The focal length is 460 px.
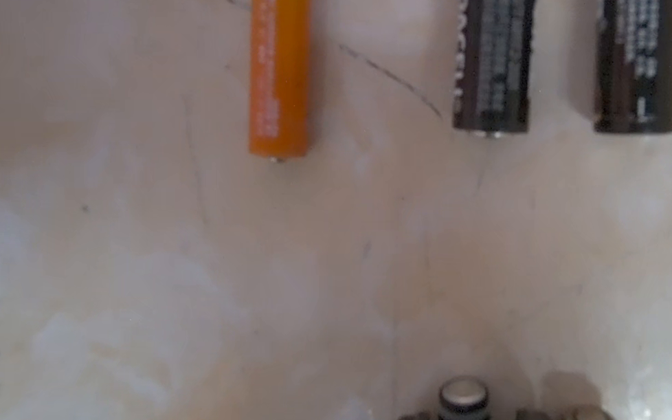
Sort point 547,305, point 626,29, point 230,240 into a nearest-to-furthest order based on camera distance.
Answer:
point 626,29 < point 547,305 < point 230,240

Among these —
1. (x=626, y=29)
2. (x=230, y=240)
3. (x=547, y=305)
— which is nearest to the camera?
(x=626, y=29)

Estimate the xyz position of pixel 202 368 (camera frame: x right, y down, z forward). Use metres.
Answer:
(-0.027, 0.032, 0.115)

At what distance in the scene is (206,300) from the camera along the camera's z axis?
11.2 centimetres

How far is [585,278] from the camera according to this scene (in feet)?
0.277

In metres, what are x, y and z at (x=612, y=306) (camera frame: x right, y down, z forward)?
(0.055, 0.019, 0.083)

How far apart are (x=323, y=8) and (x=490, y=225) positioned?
52 mm

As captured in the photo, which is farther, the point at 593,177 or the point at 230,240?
the point at 230,240

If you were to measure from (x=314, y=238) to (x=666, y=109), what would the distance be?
0.072m

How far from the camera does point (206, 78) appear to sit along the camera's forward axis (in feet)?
0.340

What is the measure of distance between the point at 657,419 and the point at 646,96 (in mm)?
63

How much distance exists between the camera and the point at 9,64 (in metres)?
0.118

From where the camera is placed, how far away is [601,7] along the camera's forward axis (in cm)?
6.9

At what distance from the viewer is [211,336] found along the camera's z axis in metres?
0.113

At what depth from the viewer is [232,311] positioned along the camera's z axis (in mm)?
111

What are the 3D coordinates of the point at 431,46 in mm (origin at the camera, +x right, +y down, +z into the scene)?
(19, -30, 87)

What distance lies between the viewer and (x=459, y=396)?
0.304 feet

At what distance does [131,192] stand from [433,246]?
0.065m

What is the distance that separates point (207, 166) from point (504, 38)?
0.066m

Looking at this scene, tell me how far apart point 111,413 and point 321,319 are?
0.176 ft

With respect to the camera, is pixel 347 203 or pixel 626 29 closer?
pixel 626 29

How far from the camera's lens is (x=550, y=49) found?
0.080 m
